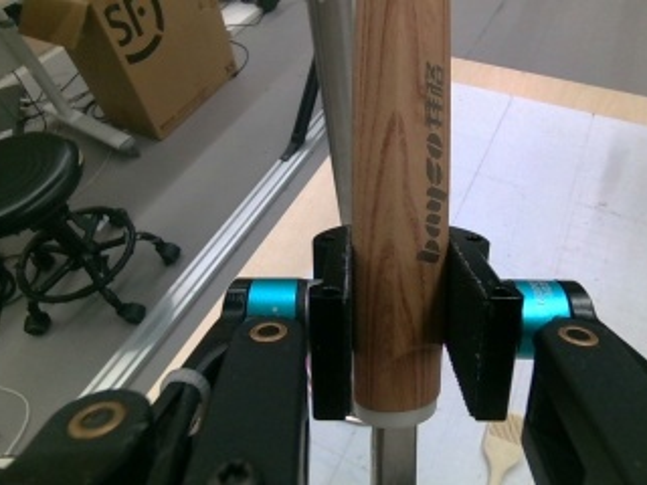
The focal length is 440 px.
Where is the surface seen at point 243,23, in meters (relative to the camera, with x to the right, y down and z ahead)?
(-0.389, -1.080, 2.185)

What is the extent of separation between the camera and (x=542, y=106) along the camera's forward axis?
26.10 inches

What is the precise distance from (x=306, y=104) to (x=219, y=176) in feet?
1.307

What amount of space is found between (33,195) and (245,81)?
1.152 metres

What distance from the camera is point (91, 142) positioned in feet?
5.813

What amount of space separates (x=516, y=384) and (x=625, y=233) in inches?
9.83

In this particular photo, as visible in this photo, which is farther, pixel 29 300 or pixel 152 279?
pixel 152 279

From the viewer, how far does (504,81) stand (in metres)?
0.736

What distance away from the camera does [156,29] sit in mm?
1529

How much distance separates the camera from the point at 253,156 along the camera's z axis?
162.0cm

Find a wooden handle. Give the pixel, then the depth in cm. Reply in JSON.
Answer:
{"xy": [401, 182], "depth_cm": 8.3}

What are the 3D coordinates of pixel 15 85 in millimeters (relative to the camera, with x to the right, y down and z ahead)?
(-1328, -678, 1985)

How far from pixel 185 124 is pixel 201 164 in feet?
0.866

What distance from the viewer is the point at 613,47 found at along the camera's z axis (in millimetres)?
1754

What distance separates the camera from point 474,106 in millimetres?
680

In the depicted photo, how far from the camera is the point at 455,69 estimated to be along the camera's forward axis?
0.774m

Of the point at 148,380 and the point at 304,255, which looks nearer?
the point at 304,255

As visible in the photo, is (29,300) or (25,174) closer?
(25,174)
